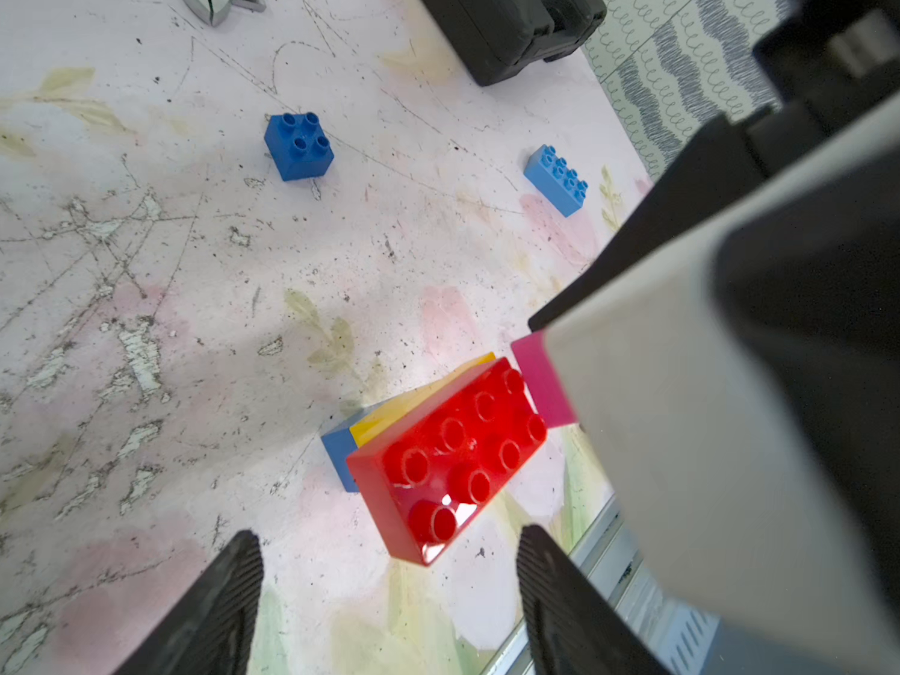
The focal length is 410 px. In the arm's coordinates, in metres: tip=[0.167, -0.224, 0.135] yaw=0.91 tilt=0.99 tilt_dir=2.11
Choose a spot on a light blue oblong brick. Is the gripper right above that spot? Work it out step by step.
Light blue oblong brick: at (557, 179)
Spot straight below the gripper: (264, 535)
Gap right in the image: about 0.237 m
Gap up in the image: about 0.288 m
Image right, in the arm's axes = (cos(yaw), sin(yaw)) = (cos(0.91), sin(0.91)) = (0.614, 0.790)
Image up, in the arm's axes = (-sin(yaw), cos(yaw)) = (-0.790, 0.614)
Move = gap right * image right + gap up * image up = 0.237 * (0.614, 0.790) + 0.288 * (-0.790, 0.614) = (-0.082, 0.364) m
Target = tip + move = (0.167, -0.224) + (-0.082, 0.364) = (0.085, 0.140) m
Distance to move = sqrt((-0.082)^2 + 0.364^2) = 0.373 m
Lined up (within 0.02 m)? 0.373 >= 0.02, so no
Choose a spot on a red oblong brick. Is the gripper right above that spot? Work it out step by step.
Red oblong brick: at (445, 457)
Spot straight below the gripper: (264, 535)
Gap right in the image: about 0.022 m
Gap up in the image: about 0.022 m
Image right, in the arm's axes = (cos(yaw), sin(yaw)) = (cos(0.91), sin(0.91)) = (0.614, 0.790)
Image up, in the arm's axes = (-sin(yaw), cos(yaw)) = (-0.790, 0.614)
Move = gap right * image right + gap up * image up = 0.022 * (0.614, 0.790) + 0.022 * (-0.790, 0.614) = (-0.004, 0.031) m
Target = tip + move = (0.167, -0.224) + (-0.004, 0.031) = (0.163, -0.193) m
Distance to move = sqrt((-0.004)^2 + 0.031^2) = 0.031 m
Lined up (within 0.02 m)? 0.031 >= 0.02, so no
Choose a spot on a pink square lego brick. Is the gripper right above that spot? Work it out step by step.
Pink square lego brick: at (541, 377)
Spot straight below the gripper: (264, 535)
Gap right in the image: about 0.060 m
Gap up in the image: about 0.049 m
Image right, in the arm's axes = (cos(yaw), sin(yaw)) = (cos(0.91), sin(0.91)) = (0.614, 0.790)
Image up, in the arm's axes = (-sin(yaw), cos(yaw)) = (-0.790, 0.614)
Move = gap right * image right + gap up * image up = 0.060 * (0.614, 0.790) + 0.049 * (-0.790, 0.614) = (-0.002, 0.077) m
Target = tip + move = (0.167, -0.224) + (-0.002, 0.077) = (0.165, -0.147) m
Distance to move = sqrt((-0.002)^2 + 0.077^2) = 0.077 m
Lined up (within 0.02 m)? 0.077 >= 0.02, so no
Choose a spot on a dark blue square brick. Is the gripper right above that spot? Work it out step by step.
Dark blue square brick: at (300, 146)
Spot straight below the gripper: (264, 535)
Gap right in the image: about -0.011 m (as if seen from straight overhead; perspective puts the point's pixel right of the landing spot)
Gap up in the image: about 0.203 m
Image right, in the arm's axes = (cos(yaw), sin(yaw)) = (cos(0.91), sin(0.91)) = (0.614, 0.790)
Image up, in the arm's axes = (-sin(yaw), cos(yaw)) = (-0.790, 0.614)
Move = gap right * image right + gap up * image up = -0.011 * (0.614, 0.790) + 0.203 * (-0.790, 0.614) = (-0.167, 0.116) m
Target = tip + move = (0.167, -0.224) + (-0.167, 0.116) = (0.000, -0.108) m
Distance to move = sqrt((-0.167)^2 + 0.116^2) = 0.203 m
Lined up (within 0.02 m)? 0.203 >= 0.02, so no
